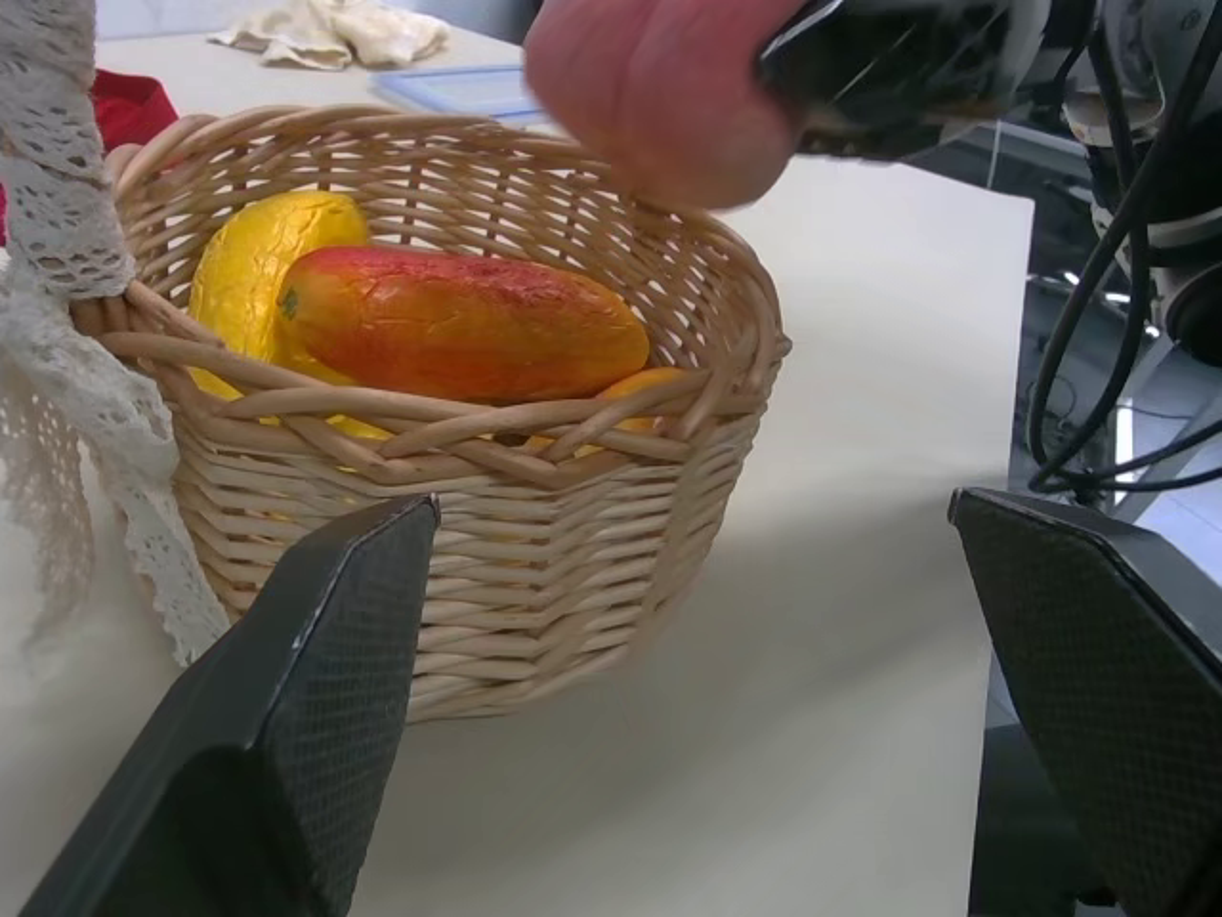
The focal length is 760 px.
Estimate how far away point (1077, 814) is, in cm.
7.5
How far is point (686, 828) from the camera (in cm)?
20.1
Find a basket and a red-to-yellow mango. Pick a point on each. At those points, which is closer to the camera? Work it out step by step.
Basket: pixel (569, 553), depth ≈ 17.0 cm
Red-to-yellow mango: pixel (422, 323), depth ≈ 20.7 cm
Compare the depths: 17.0 < 20.7
Closer to the camera: basket
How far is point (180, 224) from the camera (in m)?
0.22
